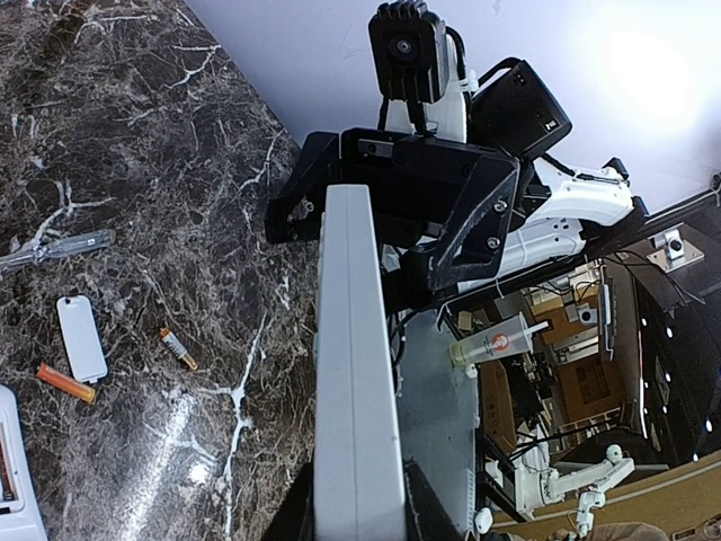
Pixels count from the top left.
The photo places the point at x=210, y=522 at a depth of two hundred forty-eight millimetres.
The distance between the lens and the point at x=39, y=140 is two hundred thirty-one millimetres.
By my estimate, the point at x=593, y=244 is four hundred sixty-four millimetres from the camera.
